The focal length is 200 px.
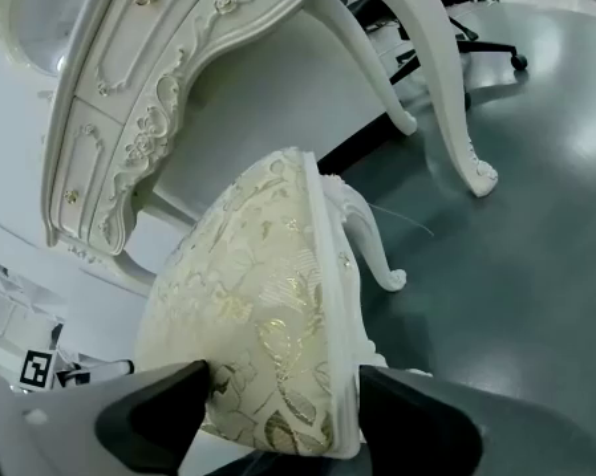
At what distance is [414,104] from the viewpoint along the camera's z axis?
2.428 ft

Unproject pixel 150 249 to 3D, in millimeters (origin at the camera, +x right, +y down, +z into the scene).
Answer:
(-811, 41, 949)

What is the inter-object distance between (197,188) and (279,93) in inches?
19.64

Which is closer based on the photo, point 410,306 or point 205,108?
point 410,306

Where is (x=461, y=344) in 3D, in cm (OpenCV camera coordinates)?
(31.5, 18.5, 29.2)

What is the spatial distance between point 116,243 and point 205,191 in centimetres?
48.1

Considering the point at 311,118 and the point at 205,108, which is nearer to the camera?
the point at 205,108

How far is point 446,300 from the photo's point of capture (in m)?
0.356

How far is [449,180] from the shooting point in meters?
0.492

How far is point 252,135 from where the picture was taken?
0.705 m

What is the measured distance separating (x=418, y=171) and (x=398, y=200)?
12.1 centimetres

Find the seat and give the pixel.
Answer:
[252,293]

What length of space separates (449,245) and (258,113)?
0.692m

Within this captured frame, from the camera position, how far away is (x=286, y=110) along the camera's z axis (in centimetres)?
65.9

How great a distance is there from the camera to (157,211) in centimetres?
74.2

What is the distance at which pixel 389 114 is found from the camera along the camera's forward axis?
2.129 feet

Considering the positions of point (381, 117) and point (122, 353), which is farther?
point (122, 353)

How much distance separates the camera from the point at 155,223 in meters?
0.813
